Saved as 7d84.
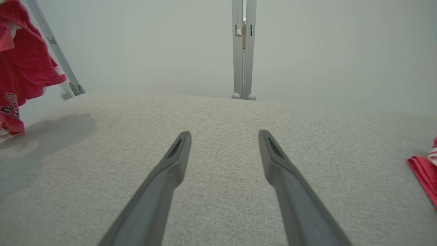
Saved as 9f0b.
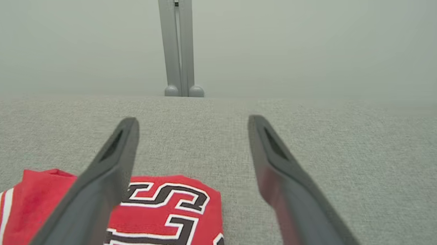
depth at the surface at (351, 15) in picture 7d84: 47.8 cm
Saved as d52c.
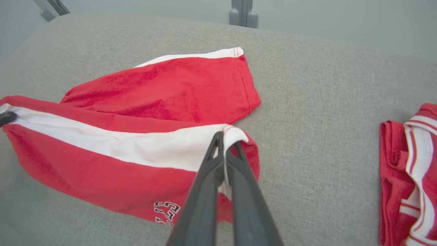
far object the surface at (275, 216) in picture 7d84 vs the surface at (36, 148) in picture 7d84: The surface at (36, 148) in picture 7d84
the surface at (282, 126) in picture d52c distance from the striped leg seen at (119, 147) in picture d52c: 20.4 cm
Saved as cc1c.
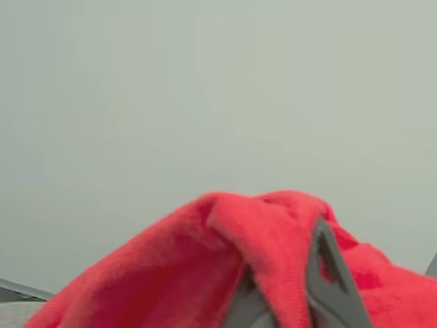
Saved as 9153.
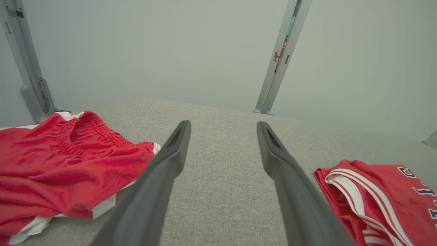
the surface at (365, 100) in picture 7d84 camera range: 59.5 cm
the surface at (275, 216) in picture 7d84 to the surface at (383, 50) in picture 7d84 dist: 63.8 cm
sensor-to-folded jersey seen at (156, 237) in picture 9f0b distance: 18.7 cm
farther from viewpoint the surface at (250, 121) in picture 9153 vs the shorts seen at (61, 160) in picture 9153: The surface at (250, 121) in picture 9153
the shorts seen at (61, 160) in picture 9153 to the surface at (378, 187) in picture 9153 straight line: 41.5 cm
